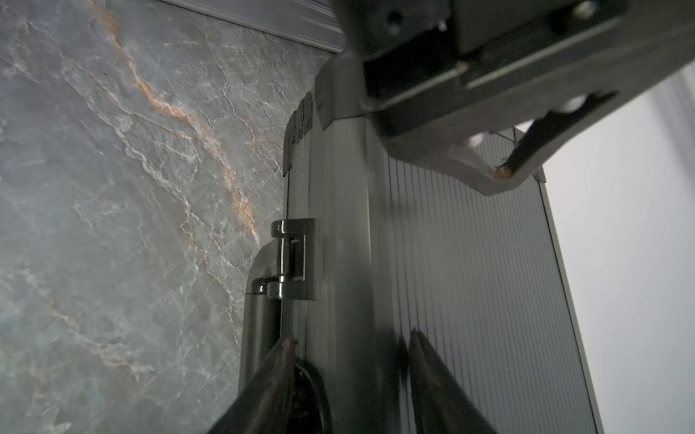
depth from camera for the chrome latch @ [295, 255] approx. 11.6 centimeters
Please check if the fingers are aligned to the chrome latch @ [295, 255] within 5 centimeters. yep
